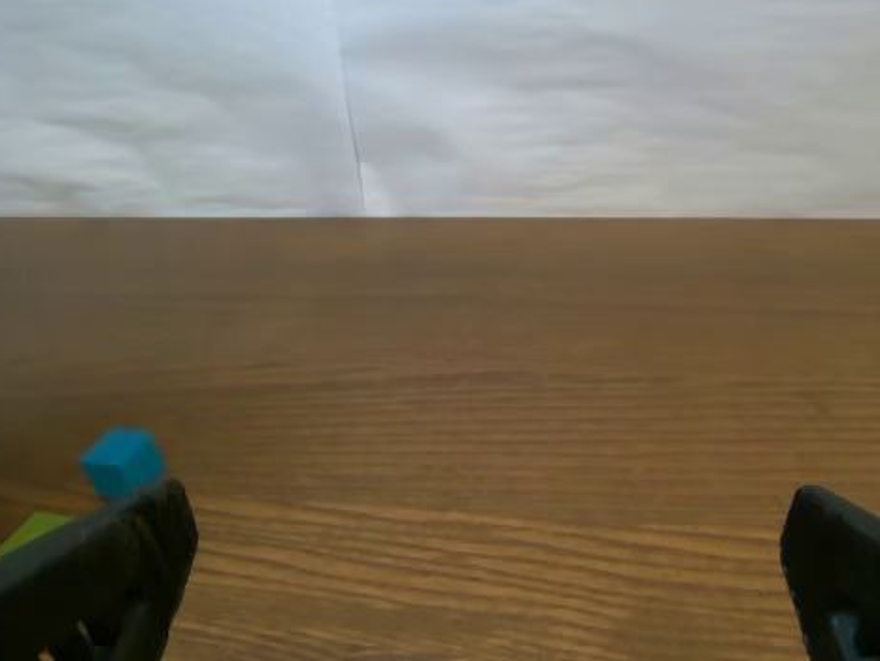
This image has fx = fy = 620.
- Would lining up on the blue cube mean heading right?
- No.
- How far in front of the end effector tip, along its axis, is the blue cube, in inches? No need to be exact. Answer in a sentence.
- Counting only the direction the gripper points, the blue cube is ahead of the jaw tips by 7 inches.
